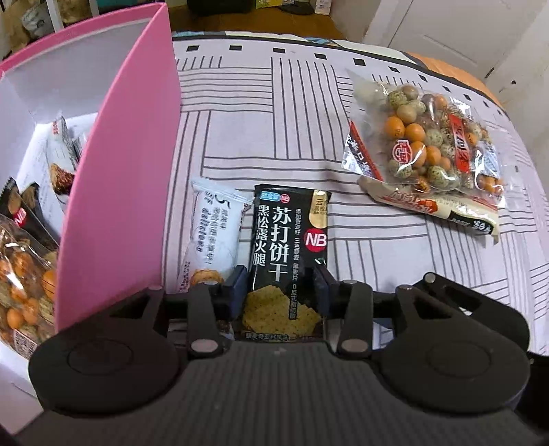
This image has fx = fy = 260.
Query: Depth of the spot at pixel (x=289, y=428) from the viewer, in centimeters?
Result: 3.9 centimeters.
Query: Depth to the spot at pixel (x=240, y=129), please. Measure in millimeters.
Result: 212 millimeters.
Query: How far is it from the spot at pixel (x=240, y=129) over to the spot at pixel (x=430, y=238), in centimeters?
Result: 18.9 centimeters.
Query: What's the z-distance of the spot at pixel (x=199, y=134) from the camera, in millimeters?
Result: 204 millimeters.
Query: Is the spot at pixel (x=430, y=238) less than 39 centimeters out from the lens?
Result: Yes.
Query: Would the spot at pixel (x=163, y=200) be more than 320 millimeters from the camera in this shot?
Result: No.
